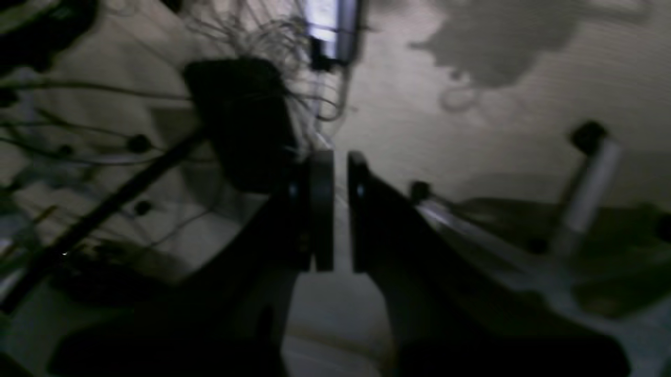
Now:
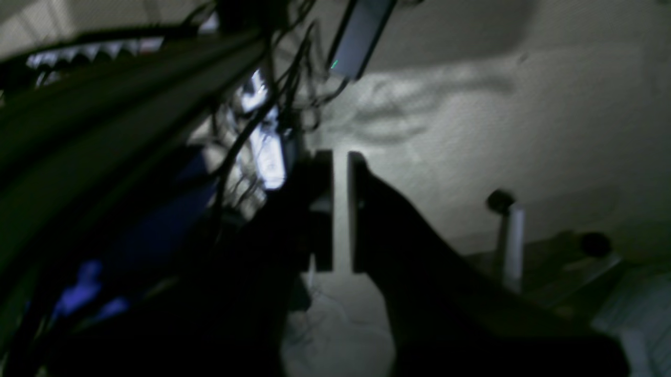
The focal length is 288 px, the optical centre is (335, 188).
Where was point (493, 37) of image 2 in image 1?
out of view
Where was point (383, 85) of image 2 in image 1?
out of view
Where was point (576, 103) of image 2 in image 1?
out of view
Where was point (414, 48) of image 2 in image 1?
out of view
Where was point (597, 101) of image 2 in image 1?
out of view
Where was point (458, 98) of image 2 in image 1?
out of view
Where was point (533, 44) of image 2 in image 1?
out of view
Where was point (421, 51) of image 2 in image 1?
out of view
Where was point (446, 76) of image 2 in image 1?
out of view
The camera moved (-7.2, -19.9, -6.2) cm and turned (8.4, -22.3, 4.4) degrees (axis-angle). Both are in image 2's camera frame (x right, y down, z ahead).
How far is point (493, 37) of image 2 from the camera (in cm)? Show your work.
Same point in image 1: out of view, so can't triangulate
Estimated depth ≈ 44.7 cm
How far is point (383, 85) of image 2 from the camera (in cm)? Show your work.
Same point in image 1: out of view, so can't triangulate
Estimated depth ≈ 47.5 cm
